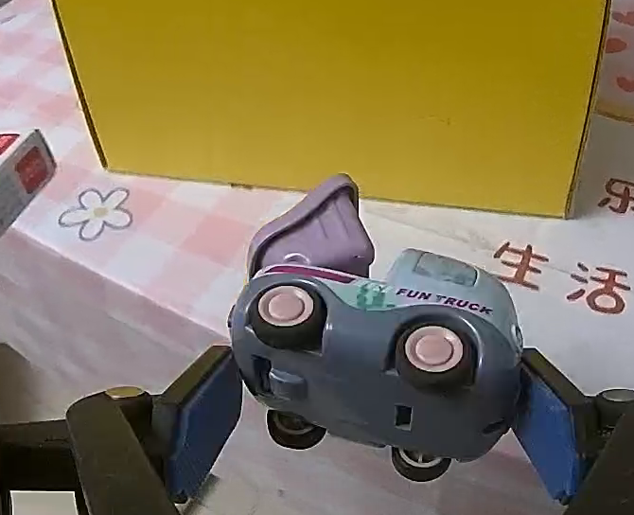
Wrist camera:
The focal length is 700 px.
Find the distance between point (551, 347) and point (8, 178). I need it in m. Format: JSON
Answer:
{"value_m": 0.214}
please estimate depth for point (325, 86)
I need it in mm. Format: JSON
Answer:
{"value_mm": 300}
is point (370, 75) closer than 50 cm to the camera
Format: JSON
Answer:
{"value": true}
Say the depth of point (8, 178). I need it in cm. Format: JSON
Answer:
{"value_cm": 17.3}
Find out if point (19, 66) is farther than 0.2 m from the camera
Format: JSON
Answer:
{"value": true}
